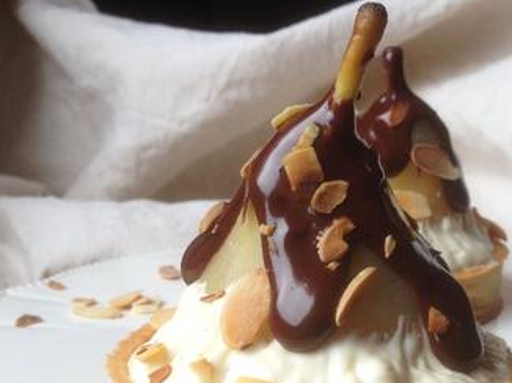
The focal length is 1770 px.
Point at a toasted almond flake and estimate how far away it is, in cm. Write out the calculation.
Pixel: (245, 310)
Opposite edges: (234, 349), (259, 267)
Apparent span = sqrt((259 - 234)^2 + (349 - 267)^2) = 86 px
True span: about 1.7 cm
Distance from the camera = focal length * true span / apparent span = 1770 * 1.7 / 86 = 35.0 cm
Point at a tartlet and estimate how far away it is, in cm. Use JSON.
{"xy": [321, 352], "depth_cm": 34.1}
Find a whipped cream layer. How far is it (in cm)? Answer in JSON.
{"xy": [321, 372], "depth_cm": 34.0}
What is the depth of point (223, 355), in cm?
34.7
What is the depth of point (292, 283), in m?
0.340
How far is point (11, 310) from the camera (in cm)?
44.6
